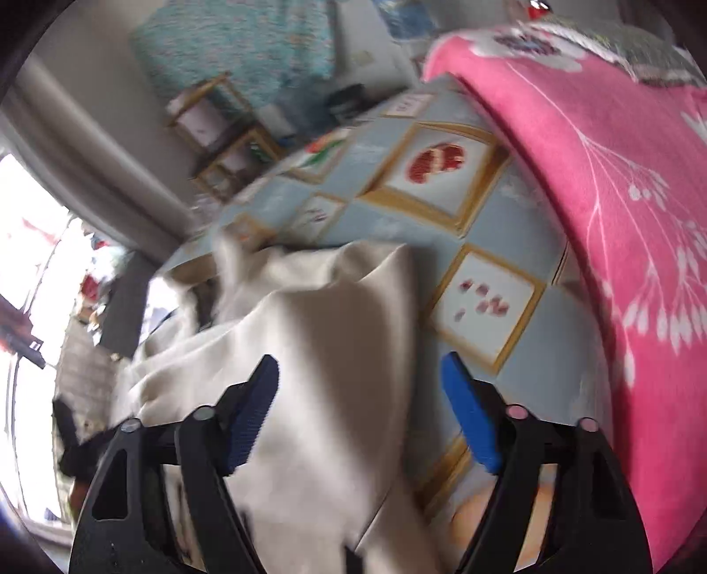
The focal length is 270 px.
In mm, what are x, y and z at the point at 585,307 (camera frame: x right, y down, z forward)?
(136, 10, 123)

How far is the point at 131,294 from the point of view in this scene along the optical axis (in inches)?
42.13

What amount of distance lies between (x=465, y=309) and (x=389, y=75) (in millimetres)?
1722

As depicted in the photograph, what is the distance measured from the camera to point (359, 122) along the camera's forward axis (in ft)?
1.080

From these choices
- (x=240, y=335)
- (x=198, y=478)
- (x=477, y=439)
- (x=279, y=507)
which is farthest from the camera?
(x=240, y=335)

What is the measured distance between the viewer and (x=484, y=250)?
0.564 ft

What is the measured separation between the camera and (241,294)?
248 millimetres

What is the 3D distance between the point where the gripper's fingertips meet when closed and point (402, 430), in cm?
6.1

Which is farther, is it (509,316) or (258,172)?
(258,172)

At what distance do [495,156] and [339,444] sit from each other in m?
0.253

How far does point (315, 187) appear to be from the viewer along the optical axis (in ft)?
1.022

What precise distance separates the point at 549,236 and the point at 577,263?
2.7 cm

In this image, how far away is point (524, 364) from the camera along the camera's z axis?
0.131 metres

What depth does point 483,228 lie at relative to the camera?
178 millimetres

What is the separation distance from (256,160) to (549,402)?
6.104 feet

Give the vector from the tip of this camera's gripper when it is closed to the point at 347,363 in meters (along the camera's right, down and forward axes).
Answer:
(-0.010, 0.009, 0.040)

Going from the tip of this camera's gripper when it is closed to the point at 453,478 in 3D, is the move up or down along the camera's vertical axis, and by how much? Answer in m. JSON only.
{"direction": "down", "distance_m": 0.072}

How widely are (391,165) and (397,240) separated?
0.098m

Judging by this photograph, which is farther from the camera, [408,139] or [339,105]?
[339,105]

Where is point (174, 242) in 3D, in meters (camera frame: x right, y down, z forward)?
(-1.254, -0.332, 1.491)

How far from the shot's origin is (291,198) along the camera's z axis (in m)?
0.329

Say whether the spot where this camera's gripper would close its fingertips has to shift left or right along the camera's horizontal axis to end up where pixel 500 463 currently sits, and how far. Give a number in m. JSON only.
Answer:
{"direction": "right", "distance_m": 0.038}

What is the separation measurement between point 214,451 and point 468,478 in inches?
5.30

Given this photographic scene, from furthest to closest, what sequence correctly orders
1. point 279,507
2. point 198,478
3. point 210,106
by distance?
point 210,106 > point 279,507 > point 198,478

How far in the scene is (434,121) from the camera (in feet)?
0.833

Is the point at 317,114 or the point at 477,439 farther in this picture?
the point at 317,114

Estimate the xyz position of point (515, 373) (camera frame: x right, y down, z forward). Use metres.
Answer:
(0.088, 0.047, 0.132)
